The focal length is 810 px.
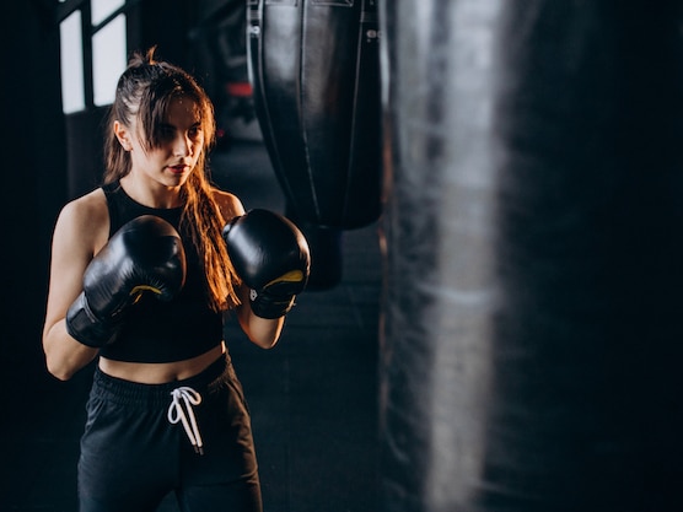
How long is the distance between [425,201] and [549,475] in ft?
1.08

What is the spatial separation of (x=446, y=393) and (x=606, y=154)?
32 cm

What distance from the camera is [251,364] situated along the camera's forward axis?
430 cm

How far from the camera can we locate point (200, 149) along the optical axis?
1.56 m

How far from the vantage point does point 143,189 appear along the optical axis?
1.56 meters

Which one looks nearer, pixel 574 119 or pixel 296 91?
pixel 574 119

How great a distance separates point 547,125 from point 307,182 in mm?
1932

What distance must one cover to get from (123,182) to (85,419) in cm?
208

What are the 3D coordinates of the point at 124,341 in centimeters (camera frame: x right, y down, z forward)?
(-41, 16, 152)

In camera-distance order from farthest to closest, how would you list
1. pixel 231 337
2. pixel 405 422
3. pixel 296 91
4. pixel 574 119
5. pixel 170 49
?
pixel 170 49
pixel 231 337
pixel 296 91
pixel 405 422
pixel 574 119

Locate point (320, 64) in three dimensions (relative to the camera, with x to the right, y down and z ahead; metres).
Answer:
(-0.07, -0.61, 2.57)

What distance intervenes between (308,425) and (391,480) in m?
2.56

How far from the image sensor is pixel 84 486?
151 centimetres

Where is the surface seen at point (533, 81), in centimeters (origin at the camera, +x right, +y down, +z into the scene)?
(19, -18, 82)

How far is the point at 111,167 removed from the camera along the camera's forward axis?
1666 mm

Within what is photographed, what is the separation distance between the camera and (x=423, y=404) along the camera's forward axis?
95cm

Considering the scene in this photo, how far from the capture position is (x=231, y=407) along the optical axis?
1.59m

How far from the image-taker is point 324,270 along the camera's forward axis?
12.9 ft

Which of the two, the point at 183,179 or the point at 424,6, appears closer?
the point at 424,6

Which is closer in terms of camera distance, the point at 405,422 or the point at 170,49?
the point at 405,422

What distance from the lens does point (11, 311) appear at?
127 inches

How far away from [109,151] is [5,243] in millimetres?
1726

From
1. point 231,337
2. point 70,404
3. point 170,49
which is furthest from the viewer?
point 170,49
